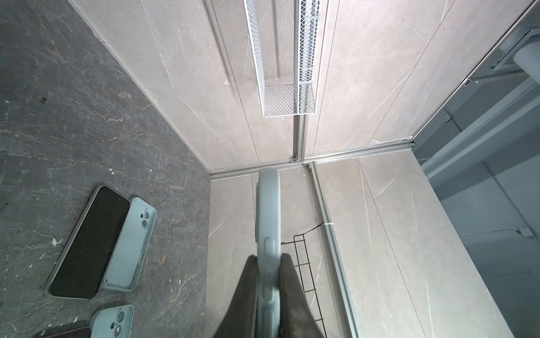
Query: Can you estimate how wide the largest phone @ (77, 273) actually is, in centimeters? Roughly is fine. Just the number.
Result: 7
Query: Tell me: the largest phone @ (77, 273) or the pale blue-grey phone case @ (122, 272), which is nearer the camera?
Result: largest phone
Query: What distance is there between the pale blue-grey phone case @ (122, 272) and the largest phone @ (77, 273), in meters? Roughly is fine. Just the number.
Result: 0.08
